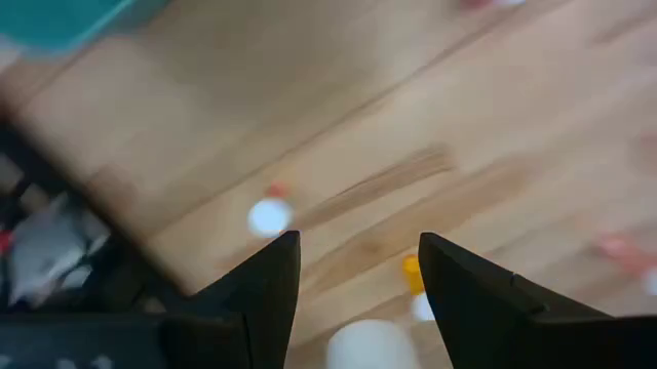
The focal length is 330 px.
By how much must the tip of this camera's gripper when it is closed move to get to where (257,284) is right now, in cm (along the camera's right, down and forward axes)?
(-2.6, 0.1, -4.0)

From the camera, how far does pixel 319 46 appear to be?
0.265m

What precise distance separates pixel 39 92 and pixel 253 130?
16.3cm

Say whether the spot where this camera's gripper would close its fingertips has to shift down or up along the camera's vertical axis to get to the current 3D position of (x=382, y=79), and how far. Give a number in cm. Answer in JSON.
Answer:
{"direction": "up", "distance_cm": 11.0}

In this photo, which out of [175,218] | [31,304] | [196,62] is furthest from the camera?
[175,218]

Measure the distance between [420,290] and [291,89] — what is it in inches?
8.34

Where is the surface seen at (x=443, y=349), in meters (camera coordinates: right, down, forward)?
(0.128, 0.183, 0.376)

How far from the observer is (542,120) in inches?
12.02

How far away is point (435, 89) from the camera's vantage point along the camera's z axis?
0.286 metres

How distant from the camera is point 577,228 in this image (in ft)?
1.134

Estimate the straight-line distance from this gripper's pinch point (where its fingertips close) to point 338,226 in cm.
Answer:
20.6

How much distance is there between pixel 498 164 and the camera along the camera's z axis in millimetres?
314

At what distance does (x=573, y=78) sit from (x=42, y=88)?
1.451 ft

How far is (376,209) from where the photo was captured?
1.032ft

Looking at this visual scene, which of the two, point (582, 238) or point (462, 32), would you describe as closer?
point (462, 32)

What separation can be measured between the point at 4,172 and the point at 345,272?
0.973 ft

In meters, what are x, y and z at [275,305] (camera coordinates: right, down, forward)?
(-0.013, 0.027, 0.076)

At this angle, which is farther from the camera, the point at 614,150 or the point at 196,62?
the point at 614,150

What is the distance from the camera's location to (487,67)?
0.285 meters

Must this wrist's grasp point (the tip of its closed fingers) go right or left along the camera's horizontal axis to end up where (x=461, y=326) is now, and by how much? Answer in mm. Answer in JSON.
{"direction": "right", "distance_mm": 21}

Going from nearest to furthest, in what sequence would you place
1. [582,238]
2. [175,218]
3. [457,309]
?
1. [457,309]
2. [175,218]
3. [582,238]

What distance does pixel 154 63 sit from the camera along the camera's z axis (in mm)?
255

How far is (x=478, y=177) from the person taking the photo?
1.037 feet

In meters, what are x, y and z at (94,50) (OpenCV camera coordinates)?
(-0.178, -0.104, 0.248)

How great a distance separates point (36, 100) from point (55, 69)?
0.100 ft

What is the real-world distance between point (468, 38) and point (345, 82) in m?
0.110

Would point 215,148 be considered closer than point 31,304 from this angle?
No
